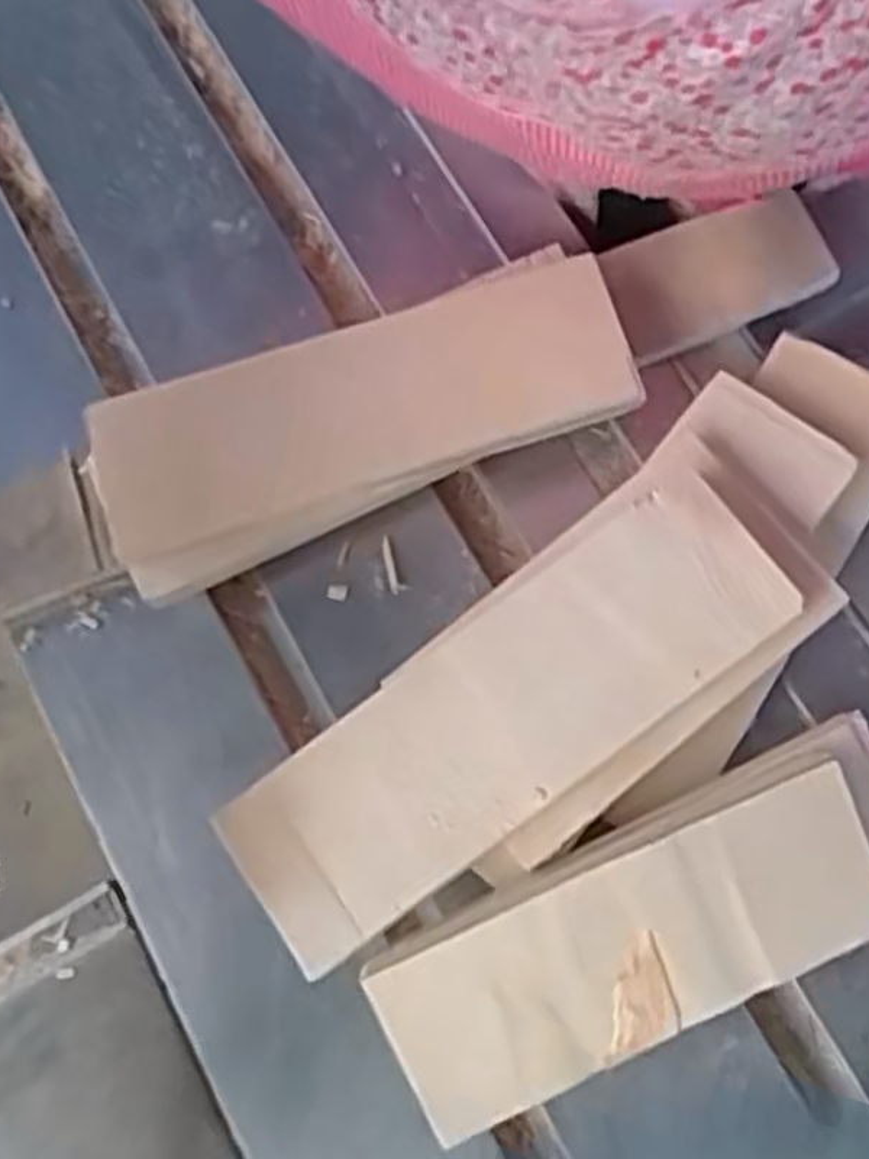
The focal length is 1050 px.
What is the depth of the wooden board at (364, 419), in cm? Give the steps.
Edge pixels: (101, 513), (630, 347)
True size ≈ 23.5 cm
Size in the image = √((630 − 101)² + (513 − 347)²) = 554 px
Depth = focal length × true size / size in the image = 1050 × 23.5 / 554 = 44.5 cm
